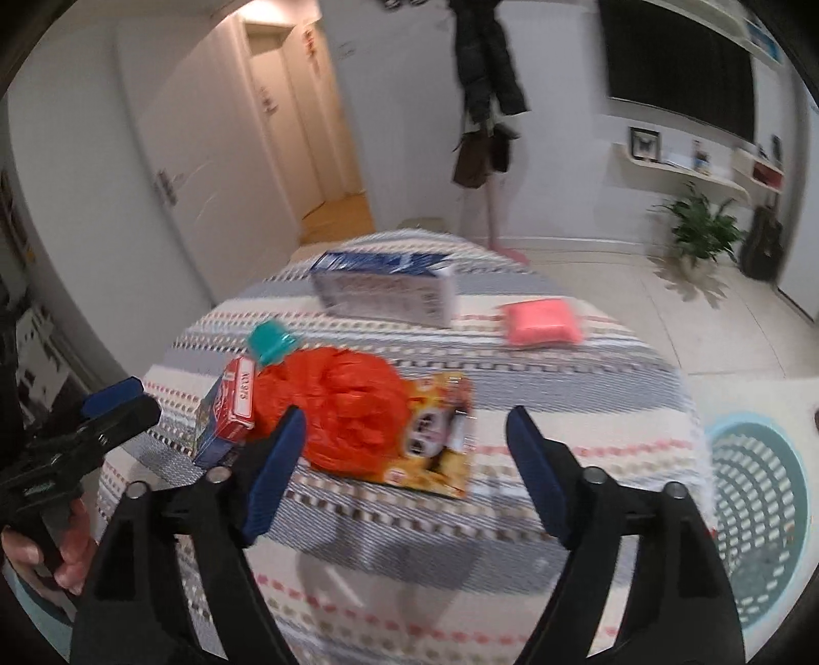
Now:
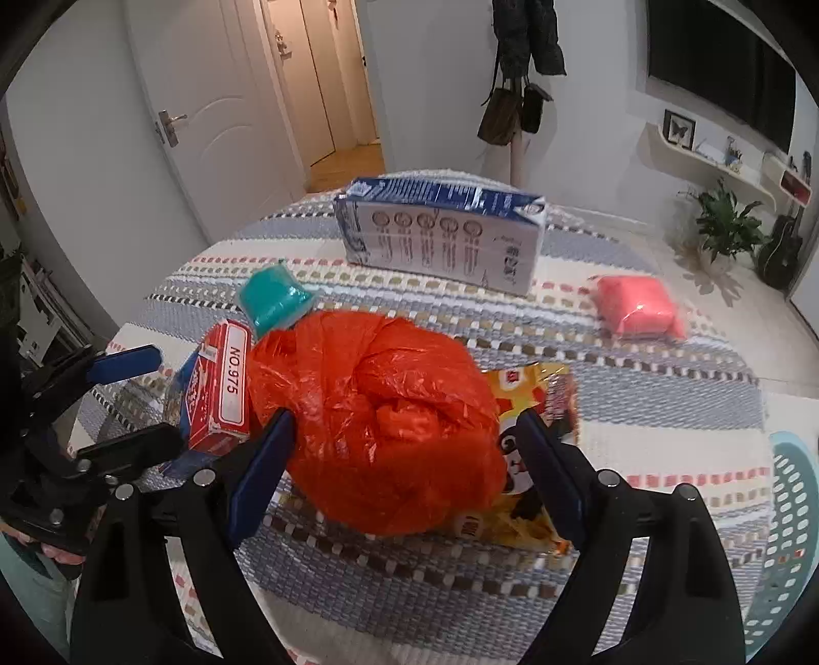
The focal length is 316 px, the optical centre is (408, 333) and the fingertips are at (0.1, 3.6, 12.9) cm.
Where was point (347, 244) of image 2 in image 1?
[323, 301]
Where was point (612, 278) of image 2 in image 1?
[515, 304]
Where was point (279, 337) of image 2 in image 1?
[275, 364]
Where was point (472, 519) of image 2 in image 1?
[399, 473]
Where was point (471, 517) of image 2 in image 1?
[398, 472]
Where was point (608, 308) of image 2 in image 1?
[511, 328]
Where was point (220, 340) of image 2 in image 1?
[236, 368]
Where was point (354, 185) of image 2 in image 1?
[323, 258]
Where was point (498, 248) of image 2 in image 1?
[421, 296]
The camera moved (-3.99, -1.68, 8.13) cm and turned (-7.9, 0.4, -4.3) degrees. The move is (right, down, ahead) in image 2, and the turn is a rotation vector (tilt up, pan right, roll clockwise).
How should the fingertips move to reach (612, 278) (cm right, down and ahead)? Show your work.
Same point in image 1: (515, 304)
Lens distortion: too large to triangulate
Depth ~ 16.6 cm
Right of the camera ~ 12.8 cm
Down from the camera ~ -3.5 cm
From the fingertips = (right, down, depth) - fingertips = (12.8, -3.5, 16.6) - (0.1, 3.6, 12.9) = (12.7, -7.1, 3.7) cm
Between the fingers? no
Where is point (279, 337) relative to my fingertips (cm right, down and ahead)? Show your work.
Same point in image 1: (275, 364)
Lens distortion: small
With the camera's turn undone = (275, 364) rotated by (7.9, -0.4, 4.3) degrees = (272, 310)
Disparity in y = 310 - 337 = -27 px
Pixels from centre = 310 - 333 = -23 px
Depth = (focal length * move down - pixels from centre * move ahead) / disparity = (316 * (-1.68) - (-23) * 8.13) / (-27) = (-530.88 - (-186.99)) / (-27) = -343.89 / (-27) = 12.7 cm
Right of the camera ~ -5.5 cm
Down from the camera ~ 0.2 cm
From the fingertips = (right, down, depth) - fingertips = (-5.5, 0.2, 12.7) - (0.1, 3.6, 12.9) = (-5.6, -3.4, -0.2) cm
Between the fingers? no
